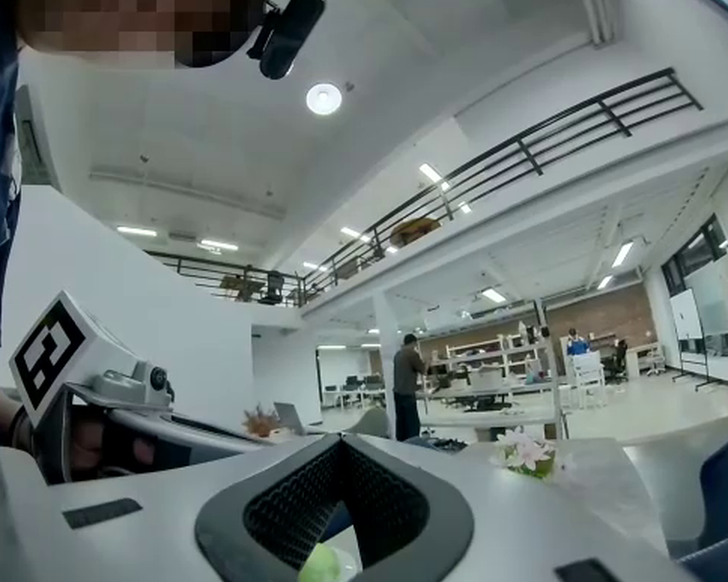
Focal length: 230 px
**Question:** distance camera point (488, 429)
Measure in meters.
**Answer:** around 2.399 meters

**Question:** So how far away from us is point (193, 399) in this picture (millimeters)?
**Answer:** around 1940 millimeters

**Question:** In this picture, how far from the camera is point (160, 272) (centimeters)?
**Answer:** around 211.9 centimeters

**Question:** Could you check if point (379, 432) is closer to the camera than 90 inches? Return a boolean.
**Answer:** true

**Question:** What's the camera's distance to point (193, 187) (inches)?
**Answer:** around 191.7 inches

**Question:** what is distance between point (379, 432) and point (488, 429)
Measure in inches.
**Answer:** around 66.6 inches

